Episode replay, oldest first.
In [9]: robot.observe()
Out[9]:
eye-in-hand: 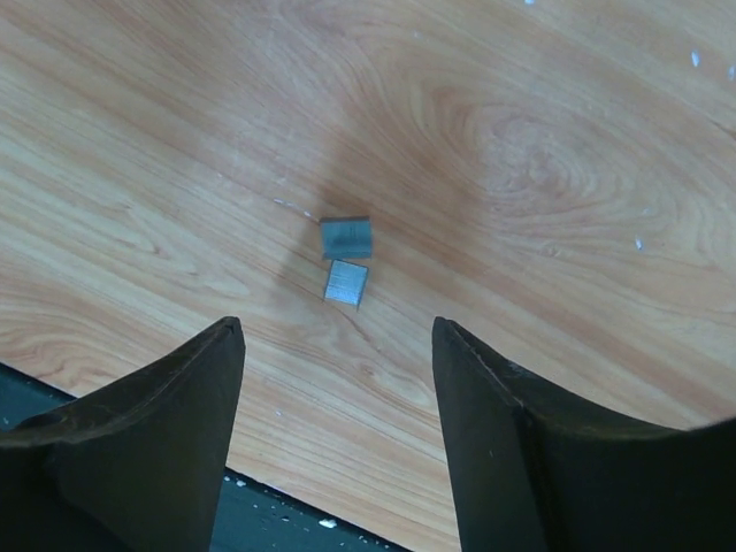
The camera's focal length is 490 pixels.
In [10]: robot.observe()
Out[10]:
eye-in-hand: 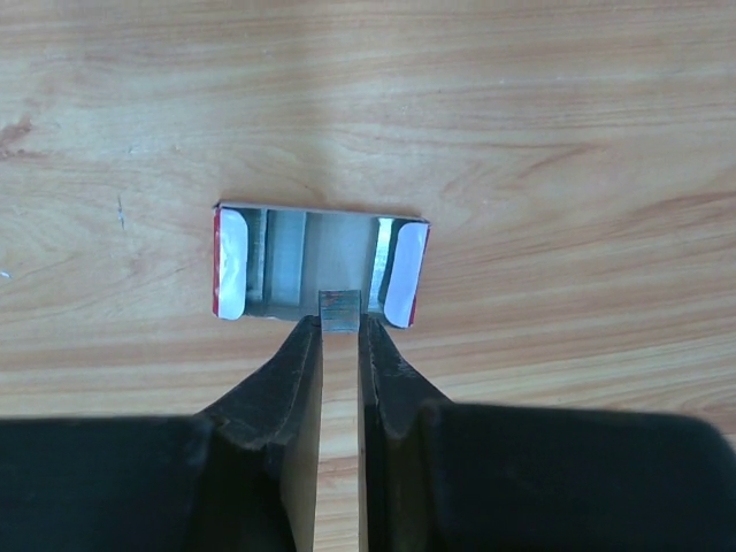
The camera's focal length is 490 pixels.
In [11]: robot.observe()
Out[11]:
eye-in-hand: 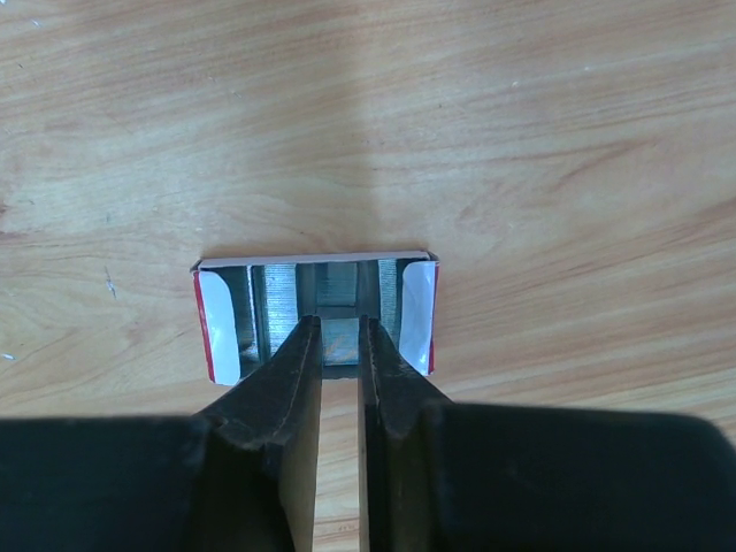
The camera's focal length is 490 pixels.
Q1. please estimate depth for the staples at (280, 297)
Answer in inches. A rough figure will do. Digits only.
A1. 6

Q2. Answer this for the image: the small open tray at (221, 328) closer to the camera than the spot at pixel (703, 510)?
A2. Nope.

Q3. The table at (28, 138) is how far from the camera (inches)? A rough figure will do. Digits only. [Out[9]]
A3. 6

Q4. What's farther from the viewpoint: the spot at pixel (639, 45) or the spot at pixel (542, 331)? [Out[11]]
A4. spot at pixel (542, 331)

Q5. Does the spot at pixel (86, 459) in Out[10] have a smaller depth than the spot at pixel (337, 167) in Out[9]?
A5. Yep.

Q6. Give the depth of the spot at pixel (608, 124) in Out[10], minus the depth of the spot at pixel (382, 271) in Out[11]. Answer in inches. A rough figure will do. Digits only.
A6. 1

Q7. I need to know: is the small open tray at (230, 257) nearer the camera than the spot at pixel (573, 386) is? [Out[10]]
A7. Yep.

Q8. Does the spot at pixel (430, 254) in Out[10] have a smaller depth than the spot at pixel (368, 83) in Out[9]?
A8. Nope.

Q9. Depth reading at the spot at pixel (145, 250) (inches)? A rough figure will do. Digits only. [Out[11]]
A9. 6

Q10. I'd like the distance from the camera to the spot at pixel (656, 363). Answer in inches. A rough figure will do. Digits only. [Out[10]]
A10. 8

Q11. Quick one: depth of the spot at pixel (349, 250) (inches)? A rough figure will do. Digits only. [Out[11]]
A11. 6

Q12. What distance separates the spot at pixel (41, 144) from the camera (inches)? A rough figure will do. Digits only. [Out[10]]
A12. 6

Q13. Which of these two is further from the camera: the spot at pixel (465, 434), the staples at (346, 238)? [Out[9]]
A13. staples at (346, 238)

